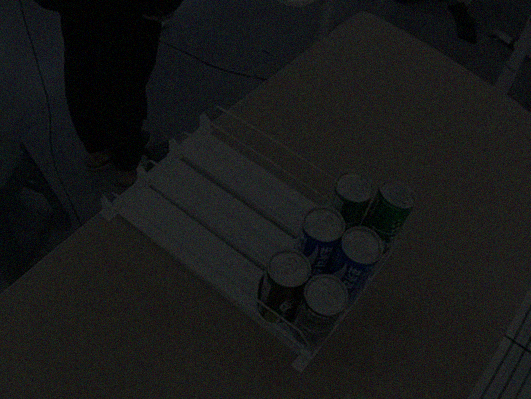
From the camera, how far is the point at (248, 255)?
around 755 millimetres
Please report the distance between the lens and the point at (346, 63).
around 1037 millimetres
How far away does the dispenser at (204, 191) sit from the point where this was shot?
around 810 millimetres
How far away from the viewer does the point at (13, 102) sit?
around 2090 millimetres
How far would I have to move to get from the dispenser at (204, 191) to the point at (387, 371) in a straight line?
around 385 millimetres
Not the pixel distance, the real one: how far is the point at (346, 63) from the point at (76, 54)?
around 857 millimetres
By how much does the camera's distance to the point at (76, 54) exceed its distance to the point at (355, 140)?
around 548 millimetres
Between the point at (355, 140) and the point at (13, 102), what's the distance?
around 1751 millimetres
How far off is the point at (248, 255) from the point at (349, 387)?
around 238 millimetres
